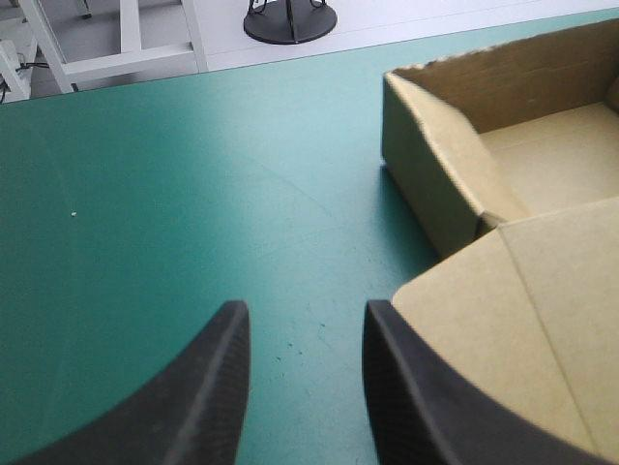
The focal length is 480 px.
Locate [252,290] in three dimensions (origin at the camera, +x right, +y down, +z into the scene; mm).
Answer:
(-44, 68, 401)

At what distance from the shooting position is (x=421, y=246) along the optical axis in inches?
16.67

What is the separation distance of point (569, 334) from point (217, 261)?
283 mm

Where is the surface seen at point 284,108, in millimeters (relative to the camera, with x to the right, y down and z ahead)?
(-26, -124, 587)

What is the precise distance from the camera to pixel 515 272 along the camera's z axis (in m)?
0.249

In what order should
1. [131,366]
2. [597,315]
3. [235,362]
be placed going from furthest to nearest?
[131,366], [597,315], [235,362]

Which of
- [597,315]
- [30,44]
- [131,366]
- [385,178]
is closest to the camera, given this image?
[597,315]

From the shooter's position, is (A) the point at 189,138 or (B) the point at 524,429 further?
(A) the point at 189,138

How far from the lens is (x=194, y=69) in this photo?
2.230 meters

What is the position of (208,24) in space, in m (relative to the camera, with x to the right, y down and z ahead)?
(-0.539, -1.018, 2.664)

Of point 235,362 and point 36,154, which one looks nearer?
point 235,362

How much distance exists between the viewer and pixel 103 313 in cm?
39.2

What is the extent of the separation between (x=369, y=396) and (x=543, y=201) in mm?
394

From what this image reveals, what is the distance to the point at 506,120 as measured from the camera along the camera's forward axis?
1.677ft

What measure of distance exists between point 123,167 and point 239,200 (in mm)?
145

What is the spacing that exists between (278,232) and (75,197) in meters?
0.218

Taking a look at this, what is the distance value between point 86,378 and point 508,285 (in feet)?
0.977

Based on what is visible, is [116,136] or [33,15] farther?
[33,15]

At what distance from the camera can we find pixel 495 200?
36.8 cm

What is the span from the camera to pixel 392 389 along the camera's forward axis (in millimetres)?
89

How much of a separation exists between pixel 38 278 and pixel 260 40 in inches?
90.43

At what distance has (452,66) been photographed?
445mm

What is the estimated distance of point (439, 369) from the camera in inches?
3.35
